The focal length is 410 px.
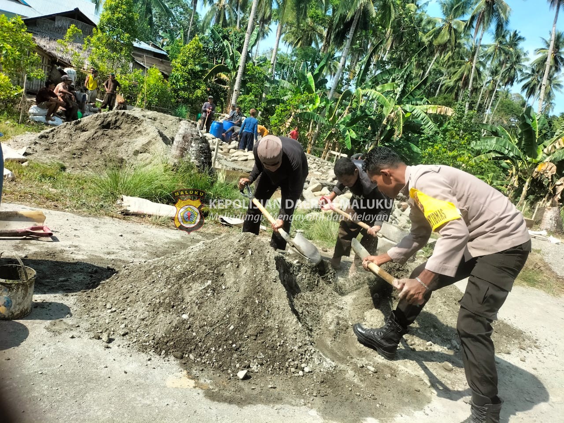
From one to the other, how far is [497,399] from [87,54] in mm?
21634

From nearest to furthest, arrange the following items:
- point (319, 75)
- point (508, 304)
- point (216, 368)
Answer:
point (216, 368) → point (508, 304) → point (319, 75)

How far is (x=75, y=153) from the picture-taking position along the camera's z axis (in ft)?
25.0

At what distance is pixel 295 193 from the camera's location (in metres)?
4.48

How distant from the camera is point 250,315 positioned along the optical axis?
3223mm

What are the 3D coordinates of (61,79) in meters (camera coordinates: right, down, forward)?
(-5.97, -3.58, 11.05)

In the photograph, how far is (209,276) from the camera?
3438mm

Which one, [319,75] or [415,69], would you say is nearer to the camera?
[319,75]

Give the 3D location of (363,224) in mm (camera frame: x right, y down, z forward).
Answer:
(936, 145, 4688)

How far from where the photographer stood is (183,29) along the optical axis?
4966 cm

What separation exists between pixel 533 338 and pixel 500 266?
105 inches

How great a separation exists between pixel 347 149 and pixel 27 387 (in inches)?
639

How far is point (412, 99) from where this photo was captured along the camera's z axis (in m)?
16.9

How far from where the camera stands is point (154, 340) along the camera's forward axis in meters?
2.95

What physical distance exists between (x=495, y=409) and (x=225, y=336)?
1866 millimetres

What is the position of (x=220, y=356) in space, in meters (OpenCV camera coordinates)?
(-0.45, 1.05, 2.94)

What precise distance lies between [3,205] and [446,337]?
553 cm

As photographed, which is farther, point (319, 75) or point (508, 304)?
point (319, 75)

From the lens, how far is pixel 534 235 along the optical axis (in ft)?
33.9

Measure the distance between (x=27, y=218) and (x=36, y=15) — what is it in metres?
22.6

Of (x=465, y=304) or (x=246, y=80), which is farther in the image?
(x=246, y=80)

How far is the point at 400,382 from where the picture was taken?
3131mm

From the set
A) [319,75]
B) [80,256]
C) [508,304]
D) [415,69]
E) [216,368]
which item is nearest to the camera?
[216,368]
